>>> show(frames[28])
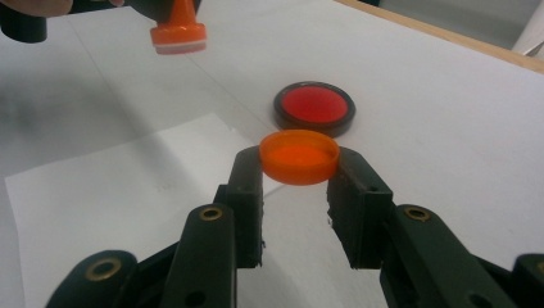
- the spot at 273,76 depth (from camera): 29.1 centimetres
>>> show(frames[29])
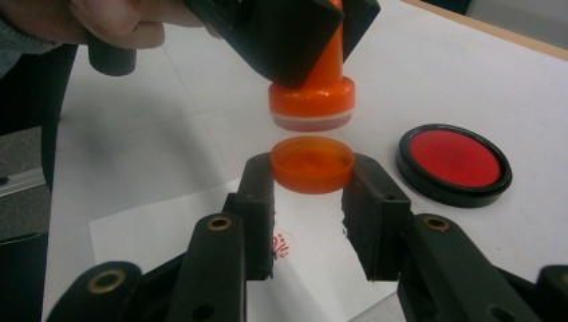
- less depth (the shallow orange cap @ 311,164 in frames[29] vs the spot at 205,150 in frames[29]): the shallow orange cap @ 311,164 in frames[29]
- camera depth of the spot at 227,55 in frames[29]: 32.2 centimetres
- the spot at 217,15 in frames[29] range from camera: 7.2 centimetres
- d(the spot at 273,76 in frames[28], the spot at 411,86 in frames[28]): 13.9 centimetres
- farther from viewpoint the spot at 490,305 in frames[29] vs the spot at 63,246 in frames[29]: the spot at 63,246 in frames[29]
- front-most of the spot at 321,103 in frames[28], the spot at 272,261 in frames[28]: the spot at 272,261 in frames[28]
